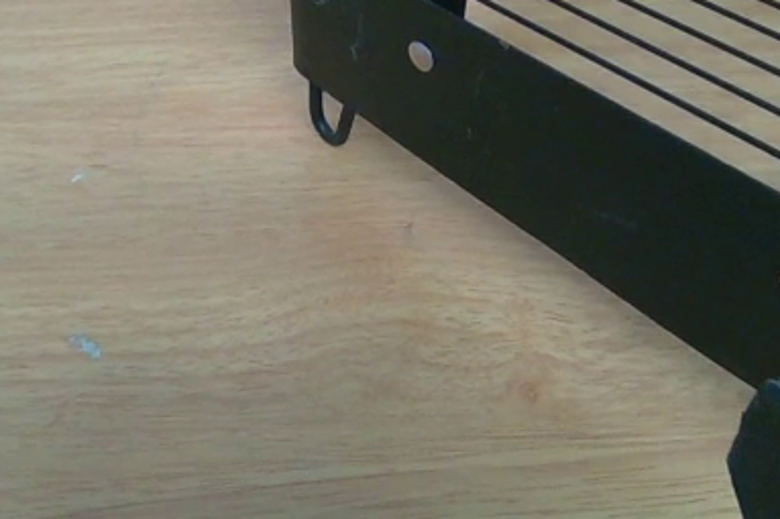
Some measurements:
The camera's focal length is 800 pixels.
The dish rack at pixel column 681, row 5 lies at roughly 0.311 m from the camera.
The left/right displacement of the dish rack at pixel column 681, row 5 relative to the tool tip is 0.123 m to the right.
